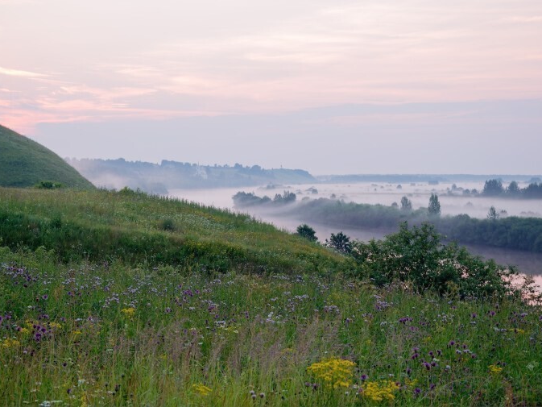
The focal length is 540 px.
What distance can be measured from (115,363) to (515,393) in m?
4.14

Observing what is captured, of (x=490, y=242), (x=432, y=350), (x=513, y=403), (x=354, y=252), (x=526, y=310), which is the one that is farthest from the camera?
(x=490, y=242)

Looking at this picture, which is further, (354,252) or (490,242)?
(490,242)

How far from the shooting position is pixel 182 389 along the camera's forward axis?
5.10 m

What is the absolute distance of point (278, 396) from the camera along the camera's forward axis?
5.07m

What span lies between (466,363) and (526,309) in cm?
396

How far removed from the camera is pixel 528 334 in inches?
293

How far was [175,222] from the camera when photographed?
25.0 metres

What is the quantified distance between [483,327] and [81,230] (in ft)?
50.6

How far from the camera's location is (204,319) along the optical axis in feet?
24.7

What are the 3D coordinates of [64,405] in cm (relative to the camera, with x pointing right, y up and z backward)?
(-175, -171, -464)

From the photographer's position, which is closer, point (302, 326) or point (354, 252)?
point (302, 326)

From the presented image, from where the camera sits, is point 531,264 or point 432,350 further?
point 531,264

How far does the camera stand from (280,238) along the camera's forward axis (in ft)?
92.4

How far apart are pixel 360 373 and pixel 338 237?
3315 cm

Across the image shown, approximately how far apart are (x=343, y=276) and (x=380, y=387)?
850cm

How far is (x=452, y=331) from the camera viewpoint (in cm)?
760

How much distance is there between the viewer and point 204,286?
10047mm

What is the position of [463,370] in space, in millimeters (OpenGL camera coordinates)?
(2156, -1867, -6071)

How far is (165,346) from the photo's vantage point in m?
5.82

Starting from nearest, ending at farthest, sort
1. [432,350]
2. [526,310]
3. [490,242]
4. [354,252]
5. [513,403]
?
1. [513,403]
2. [432,350]
3. [526,310]
4. [354,252]
5. [490,242]

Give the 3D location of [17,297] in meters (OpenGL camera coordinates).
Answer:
(-3.73, -1.39, -8.06)

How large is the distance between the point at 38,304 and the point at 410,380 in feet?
17.5
